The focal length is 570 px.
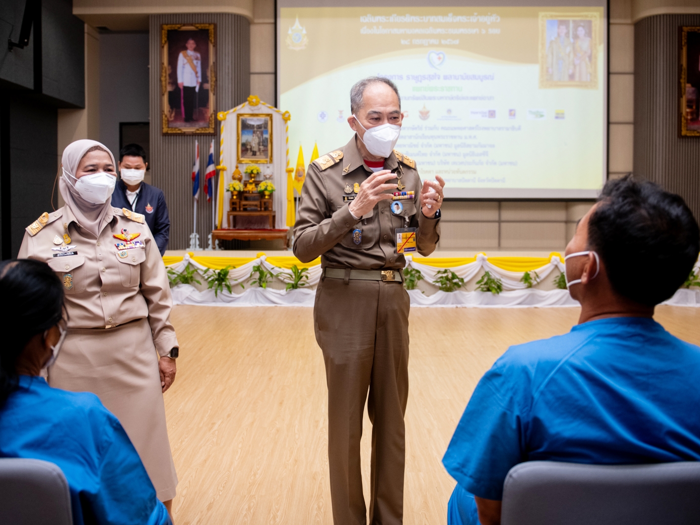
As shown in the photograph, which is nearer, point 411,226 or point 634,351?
point 634,351

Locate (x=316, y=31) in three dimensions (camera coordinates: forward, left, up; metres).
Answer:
(9.79, 0.57, 3.94)

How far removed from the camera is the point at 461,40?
9763 millimetres

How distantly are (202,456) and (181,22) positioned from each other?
887cm

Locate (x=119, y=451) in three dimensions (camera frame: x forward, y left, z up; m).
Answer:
(1.08, 0.43, -0.35)

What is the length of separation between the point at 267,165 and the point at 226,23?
99.8 inches

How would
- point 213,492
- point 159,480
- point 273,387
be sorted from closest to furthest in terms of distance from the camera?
point 159,480
point 213,492
point 273,387

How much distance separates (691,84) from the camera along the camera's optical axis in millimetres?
9640

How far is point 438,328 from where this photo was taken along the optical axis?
18.8ft

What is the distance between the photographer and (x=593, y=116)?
9867 mm

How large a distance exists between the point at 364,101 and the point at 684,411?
136 centimetres

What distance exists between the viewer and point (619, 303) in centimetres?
101

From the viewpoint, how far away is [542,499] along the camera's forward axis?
34.9 inches

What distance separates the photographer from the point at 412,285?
7.05 m

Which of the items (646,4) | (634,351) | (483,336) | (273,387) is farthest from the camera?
(646,4)

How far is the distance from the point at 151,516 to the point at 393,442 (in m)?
0.94

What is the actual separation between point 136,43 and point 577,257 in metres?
11.4

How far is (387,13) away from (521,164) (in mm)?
3446

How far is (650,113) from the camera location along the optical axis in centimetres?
966

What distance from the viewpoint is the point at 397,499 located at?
1921 mm

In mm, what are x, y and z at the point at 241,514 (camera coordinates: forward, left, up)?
(2204, 417, -968)

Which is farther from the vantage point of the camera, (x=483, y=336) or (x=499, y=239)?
(x=499, y=239)

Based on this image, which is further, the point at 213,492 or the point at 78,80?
the point at 78,80
